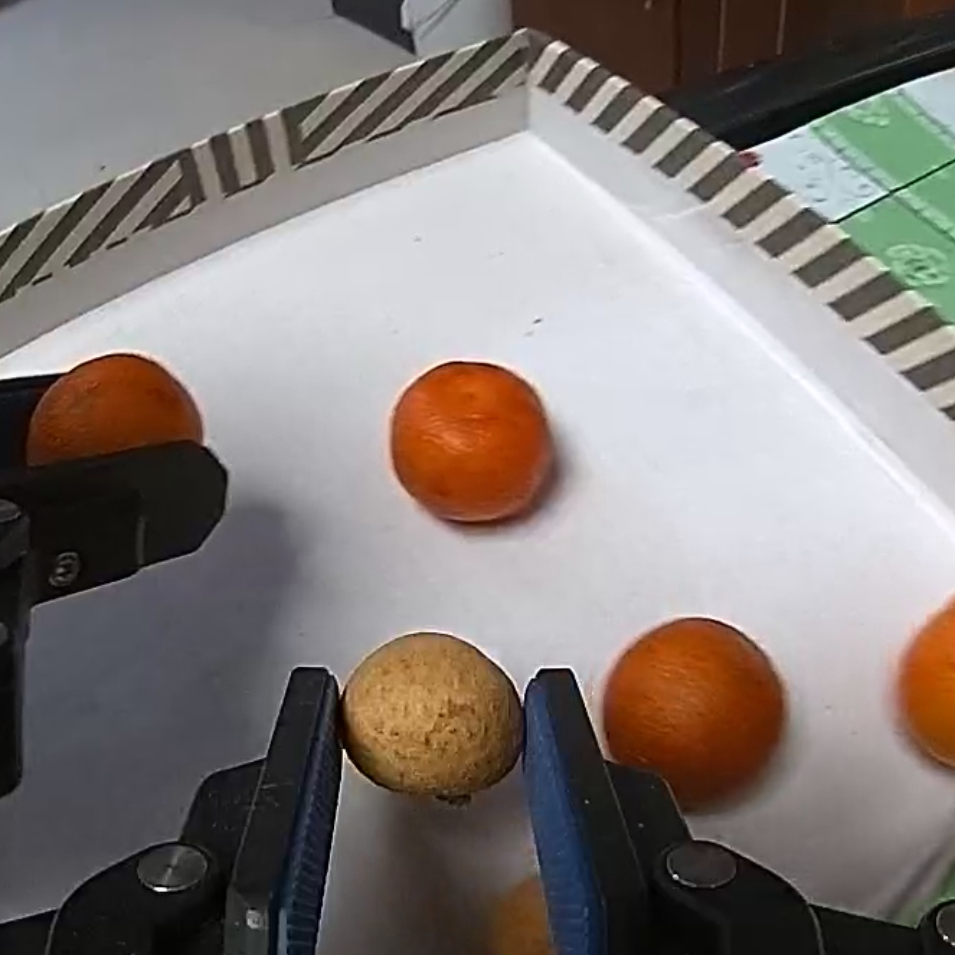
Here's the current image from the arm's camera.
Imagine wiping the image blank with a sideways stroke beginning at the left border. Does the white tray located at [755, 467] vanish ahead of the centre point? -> No
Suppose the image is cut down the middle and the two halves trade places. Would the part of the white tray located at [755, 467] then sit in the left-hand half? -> Yes
